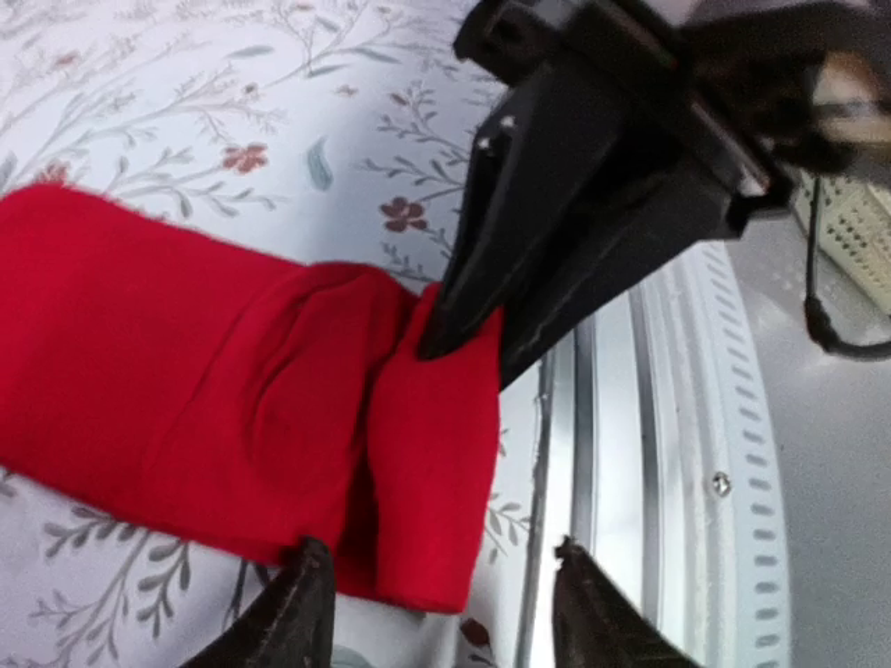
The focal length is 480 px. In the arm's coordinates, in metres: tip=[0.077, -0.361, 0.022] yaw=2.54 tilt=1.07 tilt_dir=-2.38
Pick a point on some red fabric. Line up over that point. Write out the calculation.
Red fabric: pixel (224, 395)
Going straight down, the gripper lands at: (443, 567)
Gap right in the image ≈ -0.053 m
Gap up in the image ≈ 0.036 m
Image right, in the arm's axes = (cos(yaw), sin(yaw)) = (cos(2.54), sin(2.54)) = (-0.824, 0.566)
Image up, in the arm's axes = (-sin(yaw), cos(yaw)) = (-0.566, -0.824)
Move = gap right × image right + gap up × image up = -0.053 × (-0.824, 0.566) + 0.036 × (-0.566, -0.824) = (0.023, -0.060) m
Target = tip + move = (0.077, -0.361) + (0.023, -0.060) = (0.100, -0.421) m
Distance to move = √(0.023² + (-0.060)²) = 0.064 m
Lined up to begin with (within 0.02 m)? 0.064 ≥ 0.02, so no
